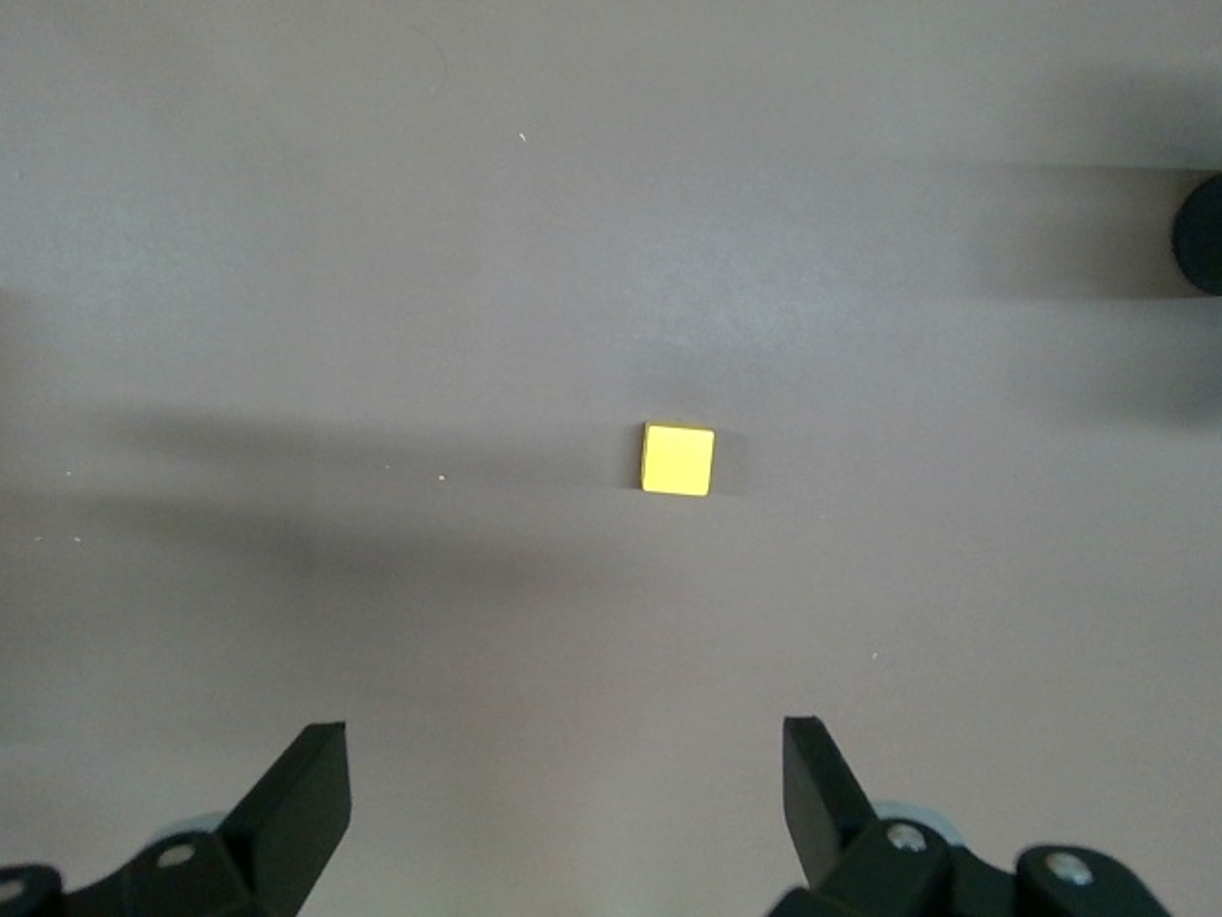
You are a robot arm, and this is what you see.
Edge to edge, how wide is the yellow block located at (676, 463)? Approximately 5.0 centimeters.
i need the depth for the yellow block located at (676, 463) Approximately 55.3 centimeters.
